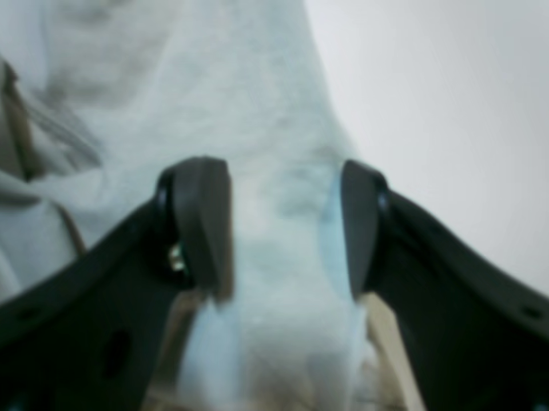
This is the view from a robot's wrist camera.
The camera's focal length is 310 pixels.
I need to know: is the spot at pixel <533, 85> nearer the camera than the spot at pixel <460, 274> is? -> no
Give the depth of the spot at pixel <432, 167> relative to the camera. Round it. -> The camera is 13 cm from the spot at pixel <432, 167>.
Give me the depth of the spot at pixel <193, 85>. Round it. -> That's 12 cm.
